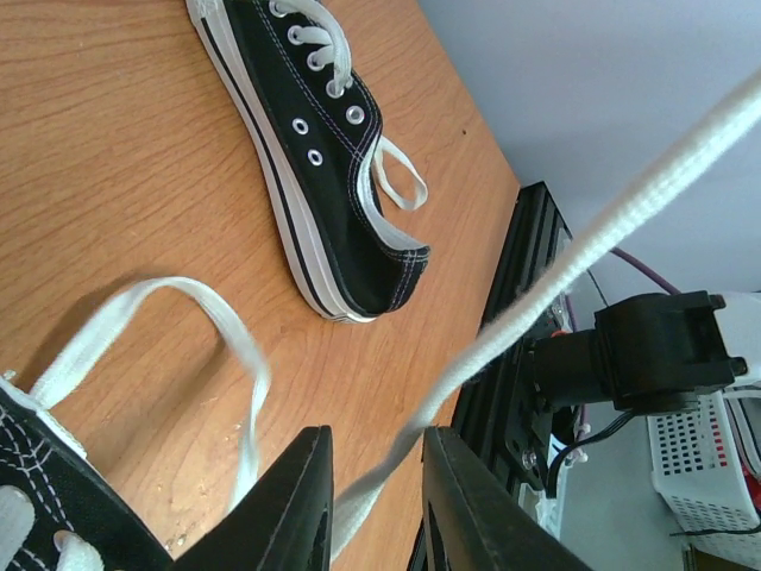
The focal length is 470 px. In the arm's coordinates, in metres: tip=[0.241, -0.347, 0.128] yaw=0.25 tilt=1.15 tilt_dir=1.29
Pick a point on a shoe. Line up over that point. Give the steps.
Shoe: pixel (281, 56)
Going straight down, the gripper lands at: (134, 482)
Offset right in the picture ~ 0.010 m
Offset up in the picture ~ 0.205 m
Picture right, in the arm's axes = (cos(yaw), sin(yaw)) = (cos(0.25), sin(0.25)) = (0.969, 0.247)
Picture up, in the arm's axes = (-sin(yaw), cos(yaw)) = (-0.247, 0.969)
Move = offset right * picture right + offset up * picture up = 0.010 * (0.969, 0.247) + 0.205 * (-0.247, 0.969) = (-0.041, 0.201) m
Target = tip + move = (0.241, -0.347) + (-0.041, 0.201) = (0.200, -0.146) m
Length of the move = sqrt((-0.041)**2 + 0.201**2) = 0.205 m
Lined up before moving (within 0.02 m)? 0.205 >= 0.02, so no
